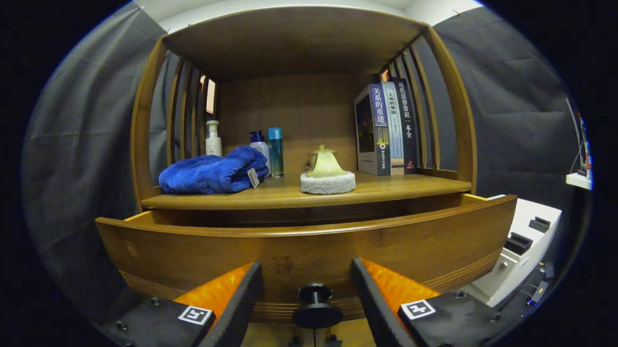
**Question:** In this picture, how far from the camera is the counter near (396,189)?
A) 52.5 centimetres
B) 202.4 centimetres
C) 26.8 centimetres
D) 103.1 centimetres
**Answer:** C

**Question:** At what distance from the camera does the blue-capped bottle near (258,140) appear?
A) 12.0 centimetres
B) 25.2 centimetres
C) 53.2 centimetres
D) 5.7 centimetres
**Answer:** C

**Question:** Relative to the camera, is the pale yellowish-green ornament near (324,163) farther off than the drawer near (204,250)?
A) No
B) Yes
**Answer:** B

